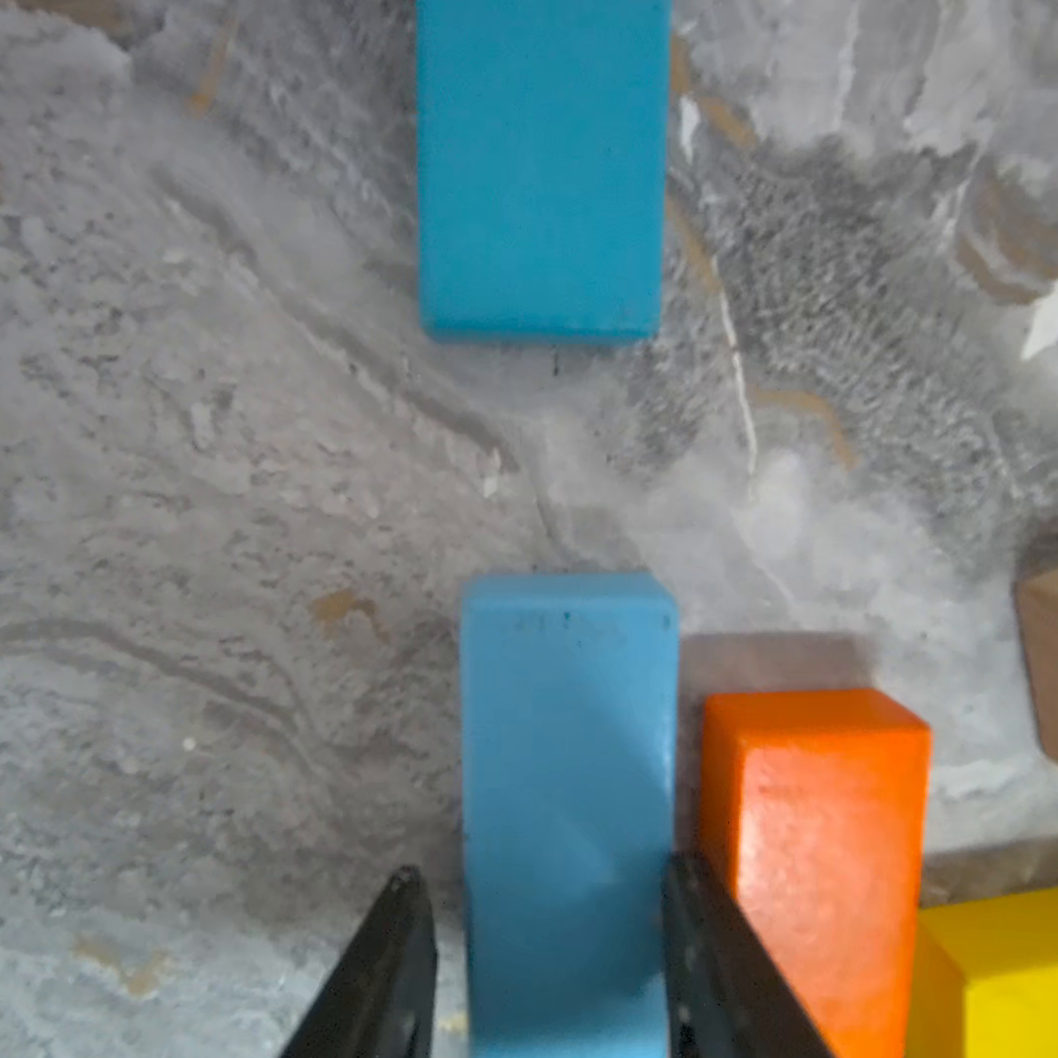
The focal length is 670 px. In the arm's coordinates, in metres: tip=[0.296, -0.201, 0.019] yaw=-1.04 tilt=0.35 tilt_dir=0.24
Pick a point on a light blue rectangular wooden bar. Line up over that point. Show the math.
Light blue rectangular wooden bar: at (566, 775)
Spot straight below the gripper: (548, 885)
Gap right in the image ~ 0.001 m
Gap up in the image ~ 0.020 m
Image right, in the arm's axes = (cos(yaw), sin(yaw)) = (cos(-1.04), sin(-1.04)) = (0.506, -0.862)
Image up, in the arm's axes = (-sin(yaw), cos(yaw)) = (0.862, 0.506)
Move = gap right * image right + gap up * image up = 0.001 * (0.506, -0.862) + 0.020 * (0.862, 0.506) = (0.018, 0.009) m
Target = tip + move = (0.296, -0.201) + (0.018, 0.009) = (0.314, -0.192) m
Distance to move = sqrt(0.018**2 + 0.009**2) = 0.02012 m
Lined up before the move (within 0.02 m)? 0.02012 >= 0.02, so no
